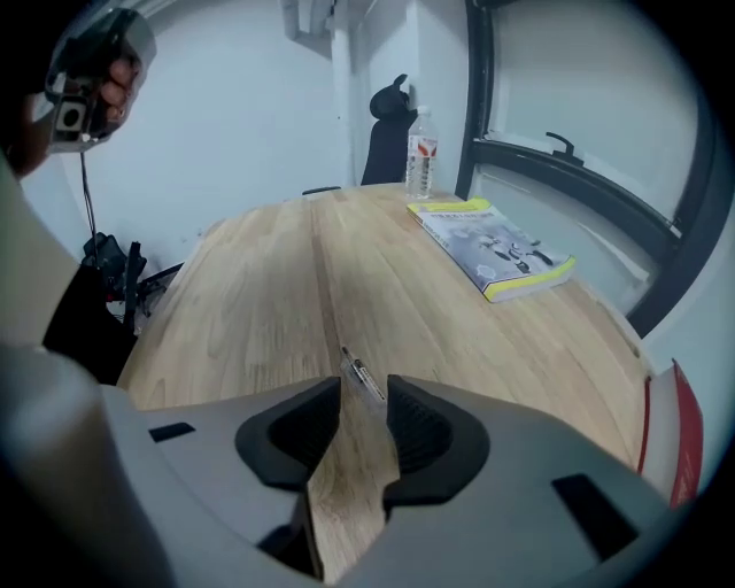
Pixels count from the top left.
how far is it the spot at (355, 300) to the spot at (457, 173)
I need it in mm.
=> 949
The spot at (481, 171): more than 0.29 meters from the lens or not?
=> Yes.
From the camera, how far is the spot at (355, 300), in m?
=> 0.176
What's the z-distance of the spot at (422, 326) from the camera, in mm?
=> 150
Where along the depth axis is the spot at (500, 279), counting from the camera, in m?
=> 0.166
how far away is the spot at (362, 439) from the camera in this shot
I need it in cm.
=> 9.0
